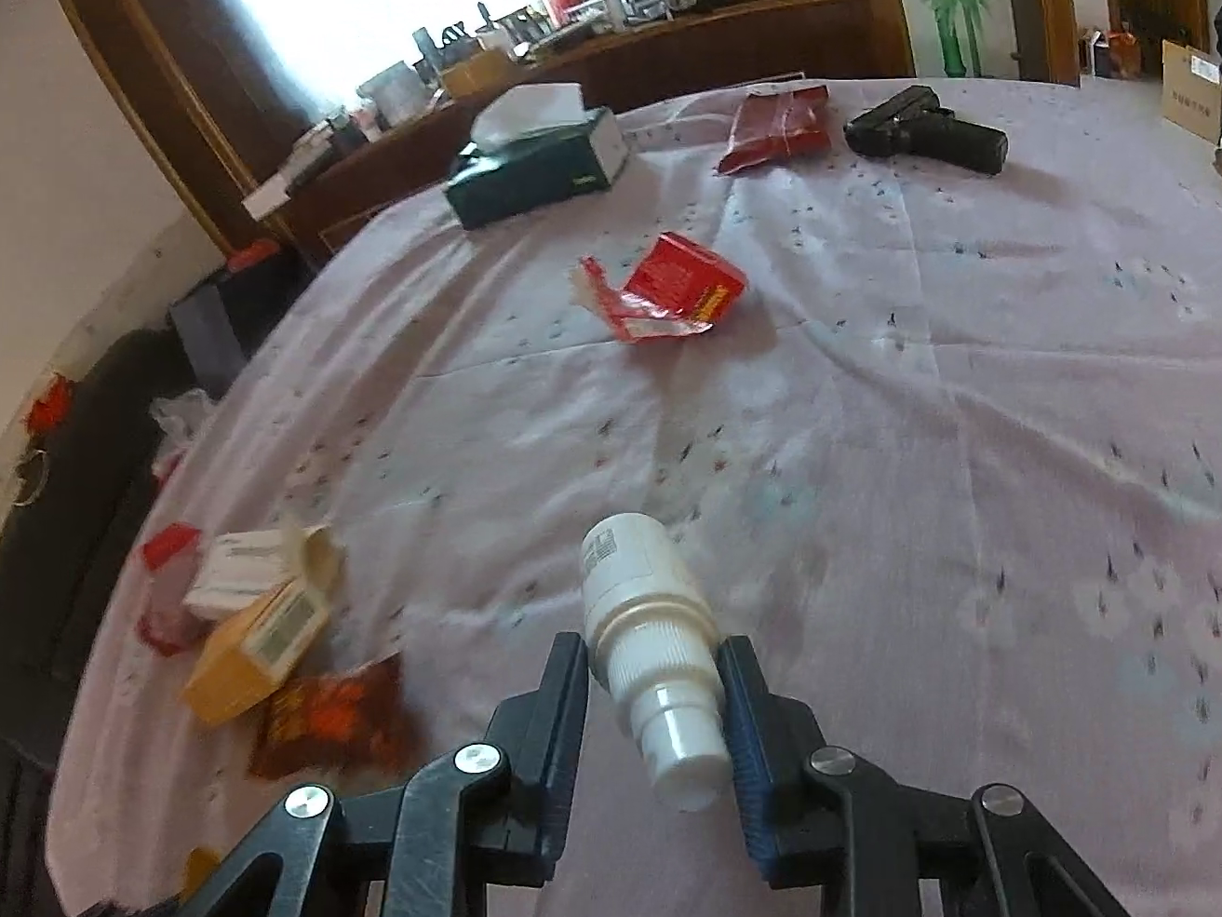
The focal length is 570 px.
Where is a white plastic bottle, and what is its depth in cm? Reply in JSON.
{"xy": [649, 604], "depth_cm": 11.1}
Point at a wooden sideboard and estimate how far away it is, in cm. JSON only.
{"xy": [565, 64], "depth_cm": 60.4}
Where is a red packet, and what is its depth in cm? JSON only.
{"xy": [774, 125], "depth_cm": 36.2}
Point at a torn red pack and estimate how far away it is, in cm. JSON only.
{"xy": [672, 292], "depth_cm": 27.2}
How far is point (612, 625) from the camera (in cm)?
11.0
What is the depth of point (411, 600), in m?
0.23
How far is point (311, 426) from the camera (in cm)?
34.9
